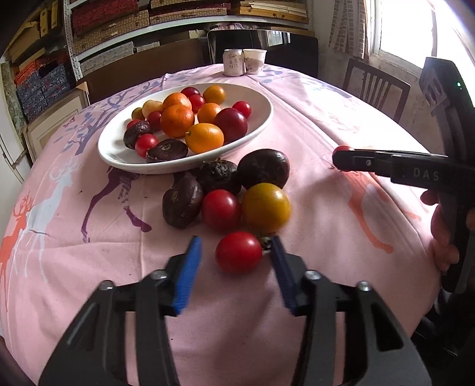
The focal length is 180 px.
Q: If objects in the photo were listed from top to bottom, which of the yellow fruit at (x=266, y=208) or the paper cup at (x=254, y=58) would come later?
A: the yellow fruit
Q: Trimming the image upward from its lower edge, which of the red tomato at (x=238, y=251) or the paper cup at (x=254, y=58) is the first to be trimmed off?
A: the red tomato
